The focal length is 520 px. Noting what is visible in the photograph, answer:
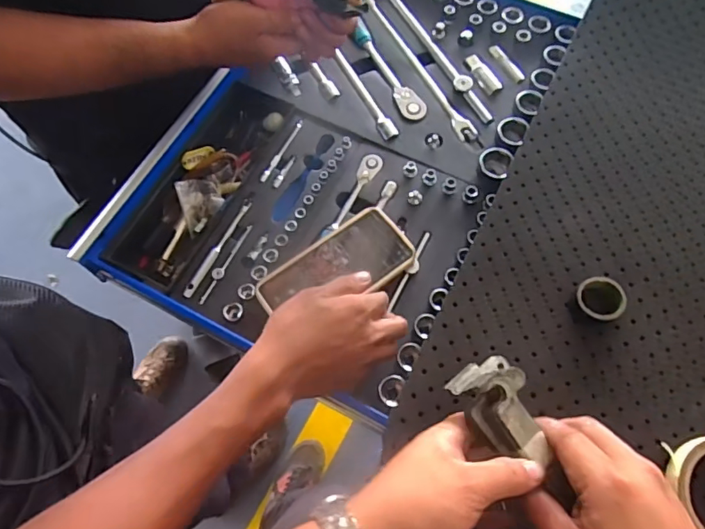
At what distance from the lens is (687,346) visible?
45.2 cm

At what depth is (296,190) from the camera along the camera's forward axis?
2.004ft

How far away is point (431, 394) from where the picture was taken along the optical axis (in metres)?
0.435

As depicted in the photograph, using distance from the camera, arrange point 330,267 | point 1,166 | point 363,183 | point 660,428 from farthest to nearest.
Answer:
point 1,166 → point 363,183 → point 330,267 → point 660,428

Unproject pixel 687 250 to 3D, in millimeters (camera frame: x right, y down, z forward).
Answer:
(311, -13, 487)

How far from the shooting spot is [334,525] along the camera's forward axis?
302 mm

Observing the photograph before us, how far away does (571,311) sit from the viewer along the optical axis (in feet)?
1.518

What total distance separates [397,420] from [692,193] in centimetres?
36.2

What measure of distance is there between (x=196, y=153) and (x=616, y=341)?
1.669 ft

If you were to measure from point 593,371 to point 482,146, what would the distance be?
30.5cm

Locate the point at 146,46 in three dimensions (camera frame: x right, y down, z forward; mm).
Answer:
(-208, -220, 516)

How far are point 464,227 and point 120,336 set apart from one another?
0.399 m

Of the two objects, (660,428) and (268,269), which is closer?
(660,428)

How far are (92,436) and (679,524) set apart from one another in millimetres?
435

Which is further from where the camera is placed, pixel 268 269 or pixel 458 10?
pixel 458 10

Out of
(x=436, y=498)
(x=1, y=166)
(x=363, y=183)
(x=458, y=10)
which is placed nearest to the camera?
(x=436, y=498)

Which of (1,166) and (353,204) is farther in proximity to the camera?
(1,166)

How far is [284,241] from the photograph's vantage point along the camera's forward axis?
1.890 feet

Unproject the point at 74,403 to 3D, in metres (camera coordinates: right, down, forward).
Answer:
(-0.237, 0.118, 0.433)

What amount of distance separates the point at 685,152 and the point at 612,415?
0.285 m

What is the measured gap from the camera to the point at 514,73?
0.671m

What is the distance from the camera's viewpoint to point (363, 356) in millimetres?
459

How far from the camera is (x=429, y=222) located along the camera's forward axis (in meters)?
0.598
